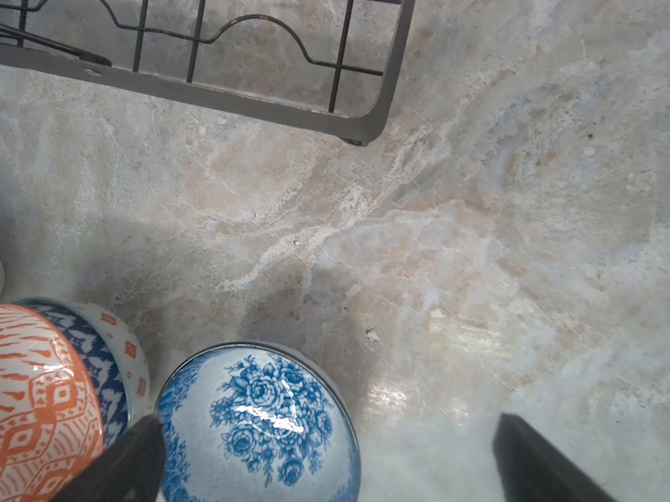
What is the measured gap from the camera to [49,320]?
0.185 m

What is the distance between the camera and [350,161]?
0.720 ft

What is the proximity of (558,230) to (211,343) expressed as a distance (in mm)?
232

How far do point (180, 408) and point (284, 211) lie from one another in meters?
0.127

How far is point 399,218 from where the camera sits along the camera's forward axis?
0.218 m

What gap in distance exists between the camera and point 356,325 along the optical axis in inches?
9.04

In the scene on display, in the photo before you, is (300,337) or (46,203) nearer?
(300,337)

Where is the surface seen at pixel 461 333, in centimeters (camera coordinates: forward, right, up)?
(21.9, 7.7, -4.8)

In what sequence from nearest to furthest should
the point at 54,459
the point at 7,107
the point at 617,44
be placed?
the point at 617,44 < the point at 54,459 < the point at 7,107

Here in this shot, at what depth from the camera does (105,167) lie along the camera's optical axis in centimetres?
24.9

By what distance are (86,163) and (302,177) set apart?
164mm

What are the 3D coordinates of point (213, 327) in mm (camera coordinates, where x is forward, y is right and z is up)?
(247, -86, -50)

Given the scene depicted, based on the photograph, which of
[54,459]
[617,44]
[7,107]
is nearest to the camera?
[617,44]

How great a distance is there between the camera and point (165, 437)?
0.204 metres

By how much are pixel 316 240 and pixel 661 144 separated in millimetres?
200

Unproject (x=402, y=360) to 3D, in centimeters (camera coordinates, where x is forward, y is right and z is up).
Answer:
(22.7, 4.2, -6.5)

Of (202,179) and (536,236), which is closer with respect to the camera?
(536,236)

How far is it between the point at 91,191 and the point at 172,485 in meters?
0.194

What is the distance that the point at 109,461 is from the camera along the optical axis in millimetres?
77

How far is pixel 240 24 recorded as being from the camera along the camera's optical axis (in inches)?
8.62

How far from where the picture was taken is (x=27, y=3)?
243 millimetres

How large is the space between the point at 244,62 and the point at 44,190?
0.592 feet
